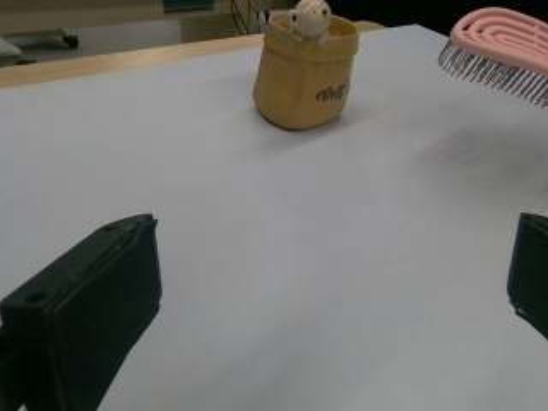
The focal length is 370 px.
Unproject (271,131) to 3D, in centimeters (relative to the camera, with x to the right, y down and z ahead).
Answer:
(-0.2, -6.3, 31.6)

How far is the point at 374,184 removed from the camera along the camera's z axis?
0.899 ft

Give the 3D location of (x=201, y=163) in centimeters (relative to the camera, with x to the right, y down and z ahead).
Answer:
(-5.2, -3.0, 27.3)

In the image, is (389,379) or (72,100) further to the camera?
(72,100)

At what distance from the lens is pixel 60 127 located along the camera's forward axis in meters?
0.29

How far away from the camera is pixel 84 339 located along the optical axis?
6.5 cm

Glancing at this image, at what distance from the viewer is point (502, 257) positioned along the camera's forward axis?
0.751 ft

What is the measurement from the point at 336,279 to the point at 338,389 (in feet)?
0.20

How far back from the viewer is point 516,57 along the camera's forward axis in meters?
0.24

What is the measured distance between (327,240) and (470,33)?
0.601 ft

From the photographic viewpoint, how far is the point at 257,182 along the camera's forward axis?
0.26m

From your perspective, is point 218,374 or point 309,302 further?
point 309,302

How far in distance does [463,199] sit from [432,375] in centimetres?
15.0

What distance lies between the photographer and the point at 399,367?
0.555 feet

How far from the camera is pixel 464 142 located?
33.6 centimetres

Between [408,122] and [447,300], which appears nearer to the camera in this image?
[447,300]

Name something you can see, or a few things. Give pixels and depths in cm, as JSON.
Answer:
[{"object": "tan pouch", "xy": [303, 72], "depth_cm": 28.5}]

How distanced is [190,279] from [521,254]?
0.15m
